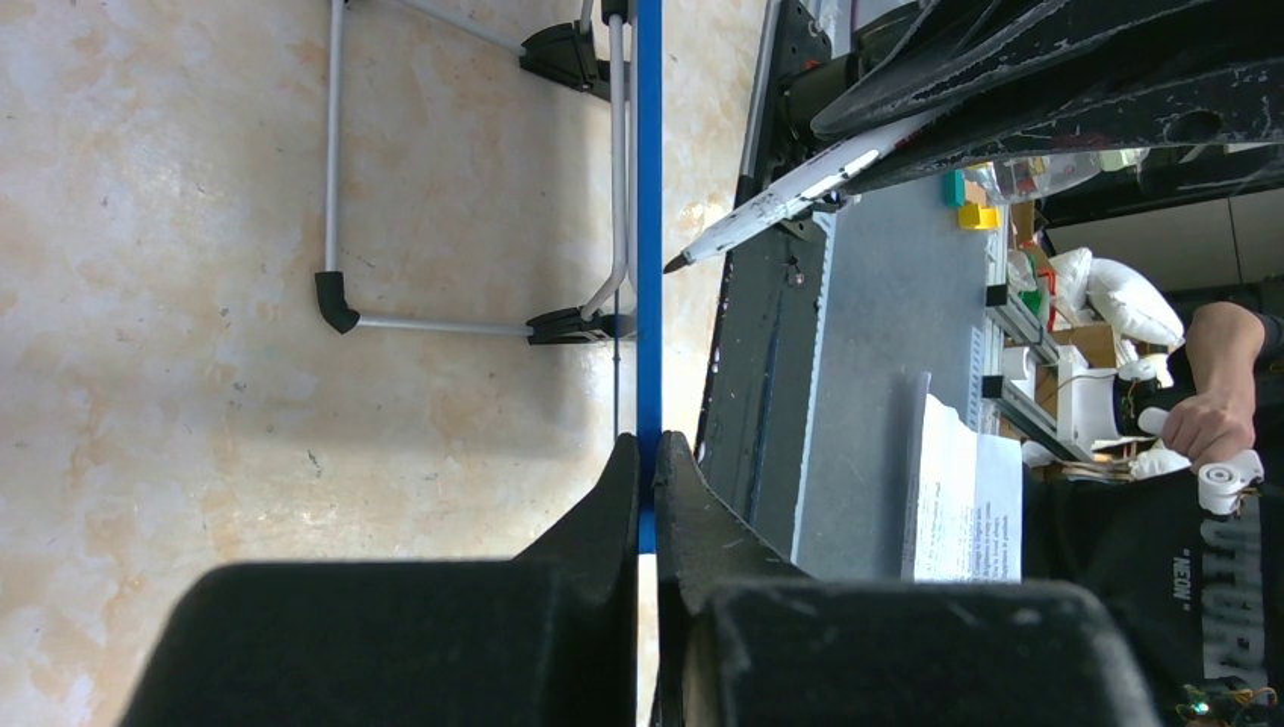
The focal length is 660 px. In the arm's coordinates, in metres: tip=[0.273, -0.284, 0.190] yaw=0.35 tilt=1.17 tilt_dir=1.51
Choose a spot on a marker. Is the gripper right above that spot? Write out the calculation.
Marker: pixel (844, 159)
Going straight down, the gripper lands at: (366, 449)
Offset right in the image ≈ 0.049 m
Offset up in the image ≈ 0.078 m
Image right, in the arm's axes = (cos(yaw), sin(yaw)) = (cos(0.35), sin(0.35)) = (0.939, 0.343)
Image up, in the arm's axes = (-sin(yaw), cos(yaw)) = (-0.343, 0.939)
Move = offset right · image right + offset up · image up = 0.049 · (0.939, 0.343) + 0.078 · (-0.343, 0.939) = (0.019, 0.090) m
New position = tip + move = (0.273, -0.284) + (0.019, 0.090) = (0.292, -0.194) m
Distance to move = √(0.019² + 0.090²) = 0.092 m
Lined up (within 0.02 m)? 0.092 ≥ 0.02, so no
